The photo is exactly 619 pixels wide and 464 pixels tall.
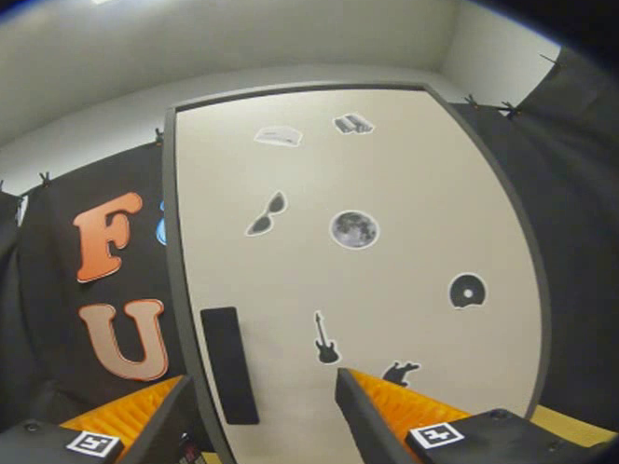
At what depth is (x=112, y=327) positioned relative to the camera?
0.73 meters

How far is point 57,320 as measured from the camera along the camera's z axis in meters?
0.72

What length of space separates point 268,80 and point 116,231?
1.16m

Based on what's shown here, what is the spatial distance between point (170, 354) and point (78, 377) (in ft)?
1.31

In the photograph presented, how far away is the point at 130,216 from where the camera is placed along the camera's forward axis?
817mm

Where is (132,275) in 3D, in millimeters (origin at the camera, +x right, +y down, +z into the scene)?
(-506, 132, 767)

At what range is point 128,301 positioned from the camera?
2.451 ft

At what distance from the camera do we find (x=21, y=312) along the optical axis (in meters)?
0.68

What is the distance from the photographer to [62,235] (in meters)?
0.81

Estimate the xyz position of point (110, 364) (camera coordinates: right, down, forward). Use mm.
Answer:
(-598, 451, 698)

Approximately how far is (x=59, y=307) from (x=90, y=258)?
239 mm

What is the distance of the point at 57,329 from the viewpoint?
709 millimetres

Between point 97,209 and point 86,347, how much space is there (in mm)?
526

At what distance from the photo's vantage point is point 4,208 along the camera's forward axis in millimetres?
763
